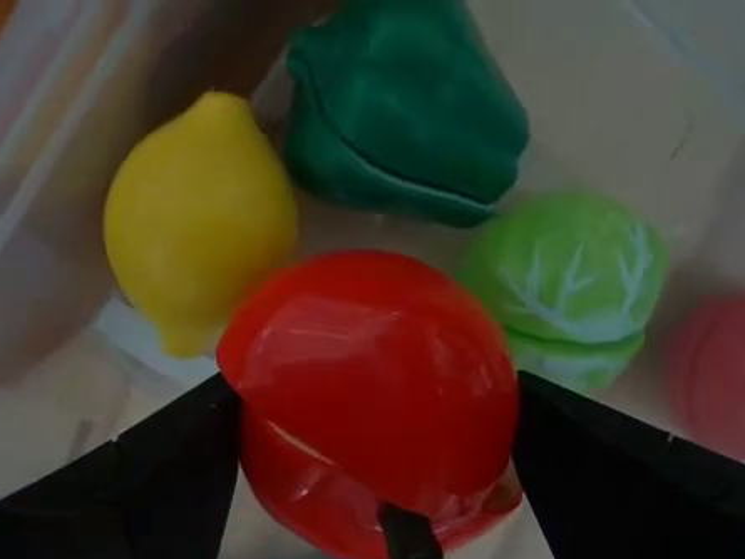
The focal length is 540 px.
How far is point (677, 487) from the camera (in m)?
0.061
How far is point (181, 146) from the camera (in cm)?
10.6
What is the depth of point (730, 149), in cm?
15.1
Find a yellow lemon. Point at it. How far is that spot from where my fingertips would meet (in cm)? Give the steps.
Where the fingertips would meet: at (375, 401), depth: about 11.0 cm
Yellow lemon: at (200, 203), depth: about 10.6 cm
Ahead = object depth - fingertip depth = 10.6 - 11.0 = -0.4 cm
Right of the fingertips: about -3.5 cm
Down from the fingertips: about -3.9 cm
Distance = sqrt(ahead^2 + right^2 + down^2) = sqrt((-0.4)^2 + (-3.5)^2 + (-3.9)^2) = 5.3 cm
